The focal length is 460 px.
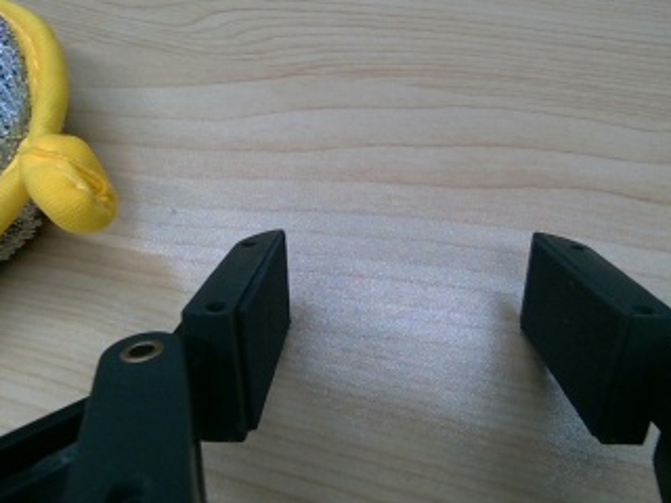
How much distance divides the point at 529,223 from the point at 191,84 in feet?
0.370

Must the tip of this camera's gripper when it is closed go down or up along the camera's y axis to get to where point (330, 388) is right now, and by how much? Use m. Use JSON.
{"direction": "down", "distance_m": 0.024}

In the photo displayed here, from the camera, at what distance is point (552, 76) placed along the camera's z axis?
0.144 metres

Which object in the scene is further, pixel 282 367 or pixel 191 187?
pixel 191 187

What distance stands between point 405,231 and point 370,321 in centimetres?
2.7

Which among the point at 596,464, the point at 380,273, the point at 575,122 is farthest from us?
the point at 575,122

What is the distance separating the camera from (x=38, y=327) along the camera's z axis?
0.112 metres

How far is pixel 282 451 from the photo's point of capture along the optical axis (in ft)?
0.312

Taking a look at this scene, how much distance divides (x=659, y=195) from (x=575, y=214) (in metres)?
0.026

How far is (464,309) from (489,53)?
95 mm

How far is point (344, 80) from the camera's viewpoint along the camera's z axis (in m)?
0.148

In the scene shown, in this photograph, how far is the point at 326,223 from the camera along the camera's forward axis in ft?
0.399

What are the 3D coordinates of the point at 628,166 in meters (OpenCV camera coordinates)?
(0.084, -0.025, 0.125)

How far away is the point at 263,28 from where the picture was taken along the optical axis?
0.163 m

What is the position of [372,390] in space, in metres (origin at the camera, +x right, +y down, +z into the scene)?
(0.008, 0.031, 0.100)

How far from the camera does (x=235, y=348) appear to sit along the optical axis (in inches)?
2.64

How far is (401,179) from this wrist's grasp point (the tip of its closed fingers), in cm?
3.1

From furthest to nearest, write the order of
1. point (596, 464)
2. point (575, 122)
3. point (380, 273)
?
point (575, 122), point (380, 273), point (596, 464)

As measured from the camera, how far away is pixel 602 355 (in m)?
0.066

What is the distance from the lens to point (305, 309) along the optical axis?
0.110 metres

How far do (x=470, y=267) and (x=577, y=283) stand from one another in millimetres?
41

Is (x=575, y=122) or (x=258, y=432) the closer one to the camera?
(x=258, y=432)

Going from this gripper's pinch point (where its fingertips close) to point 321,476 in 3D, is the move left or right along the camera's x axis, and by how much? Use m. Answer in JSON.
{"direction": "left", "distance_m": 0.020}

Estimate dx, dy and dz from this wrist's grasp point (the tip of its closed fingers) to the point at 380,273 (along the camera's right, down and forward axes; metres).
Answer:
(-0.006, -0.001, 0.002)

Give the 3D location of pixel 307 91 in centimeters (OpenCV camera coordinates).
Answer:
(-0.9, -5.1, 14.6)

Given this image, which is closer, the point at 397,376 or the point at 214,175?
the point at 397,376

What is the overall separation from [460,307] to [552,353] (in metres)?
0.030
